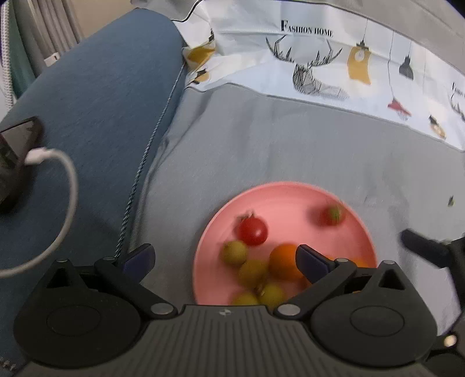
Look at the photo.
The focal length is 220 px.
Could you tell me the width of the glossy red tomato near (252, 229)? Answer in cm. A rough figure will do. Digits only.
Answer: 3
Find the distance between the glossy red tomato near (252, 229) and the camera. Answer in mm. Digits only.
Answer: 216
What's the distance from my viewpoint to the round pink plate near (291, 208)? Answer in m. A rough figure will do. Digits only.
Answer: 0.24
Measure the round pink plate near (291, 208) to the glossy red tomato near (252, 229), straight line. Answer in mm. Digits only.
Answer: 57
